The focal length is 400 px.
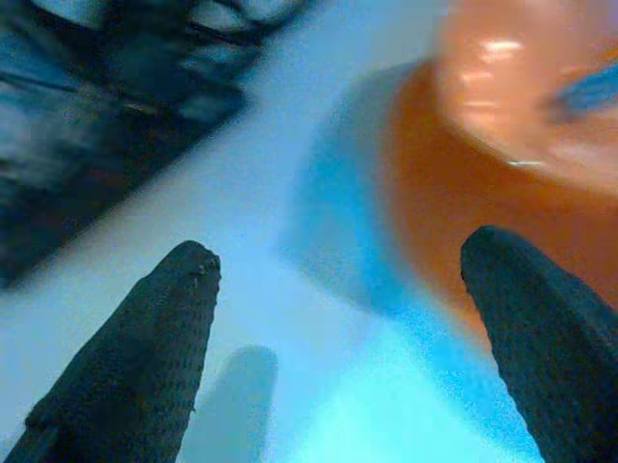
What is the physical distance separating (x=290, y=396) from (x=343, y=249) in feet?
0.268

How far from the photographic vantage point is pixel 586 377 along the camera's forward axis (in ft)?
0.200

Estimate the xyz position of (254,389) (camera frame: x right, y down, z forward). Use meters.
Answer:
(-0.030, 0.079, 0.199)

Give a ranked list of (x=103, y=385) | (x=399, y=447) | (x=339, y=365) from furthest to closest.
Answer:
(x=339, y=365), (x=399, y=447), (x=103, y=385)

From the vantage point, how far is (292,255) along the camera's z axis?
23.2 centimetres

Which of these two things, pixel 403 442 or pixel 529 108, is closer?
pixel 403 442

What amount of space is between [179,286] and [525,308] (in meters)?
0.069

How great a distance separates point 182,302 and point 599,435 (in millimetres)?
72

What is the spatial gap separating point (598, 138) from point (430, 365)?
0.452 feet

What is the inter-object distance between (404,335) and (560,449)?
0.386 ft

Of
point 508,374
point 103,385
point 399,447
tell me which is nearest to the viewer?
point 103,385

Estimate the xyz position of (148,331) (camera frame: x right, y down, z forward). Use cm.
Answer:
(-2.8, 1.6, 6.5)

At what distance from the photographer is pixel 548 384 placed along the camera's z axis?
6.9 centimetres

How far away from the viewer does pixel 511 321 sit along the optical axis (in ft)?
0.268

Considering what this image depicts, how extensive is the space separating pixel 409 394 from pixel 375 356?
23 millimetres

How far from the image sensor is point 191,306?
8.1 cm

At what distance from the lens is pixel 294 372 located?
195 mm

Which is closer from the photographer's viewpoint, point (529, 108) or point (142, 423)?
point (142, 423)

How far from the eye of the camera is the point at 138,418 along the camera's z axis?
0.061 meters

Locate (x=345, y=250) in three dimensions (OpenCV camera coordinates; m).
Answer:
(0.017, 0.009, 0.219)

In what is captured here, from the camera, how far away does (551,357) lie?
0.225ft

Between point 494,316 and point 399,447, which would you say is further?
point 399,447

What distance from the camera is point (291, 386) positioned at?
7.55 inches
